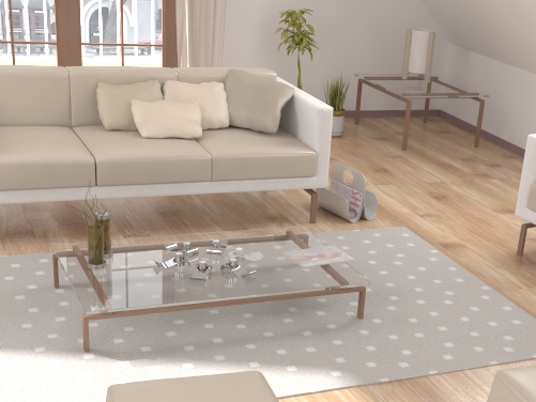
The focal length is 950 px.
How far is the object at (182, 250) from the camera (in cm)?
410.0
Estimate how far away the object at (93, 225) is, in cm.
379.1
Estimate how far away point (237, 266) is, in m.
3.929
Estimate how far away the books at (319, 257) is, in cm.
422.6
